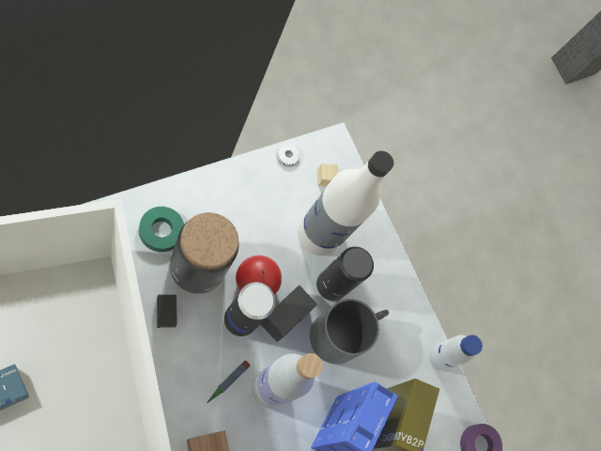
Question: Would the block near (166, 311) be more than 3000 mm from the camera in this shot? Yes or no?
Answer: no

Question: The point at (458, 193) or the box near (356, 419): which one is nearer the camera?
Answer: the box near (356, 419)

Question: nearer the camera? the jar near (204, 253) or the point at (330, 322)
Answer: the jar near (204, 253)

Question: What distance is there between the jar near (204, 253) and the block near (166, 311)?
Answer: 141 mm

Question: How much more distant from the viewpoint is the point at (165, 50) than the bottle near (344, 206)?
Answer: 289 mm

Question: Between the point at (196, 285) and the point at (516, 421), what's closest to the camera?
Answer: the point at (196, 285)

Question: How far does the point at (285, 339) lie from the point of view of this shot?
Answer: 1178 mm

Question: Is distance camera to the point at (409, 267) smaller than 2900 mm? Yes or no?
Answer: yes

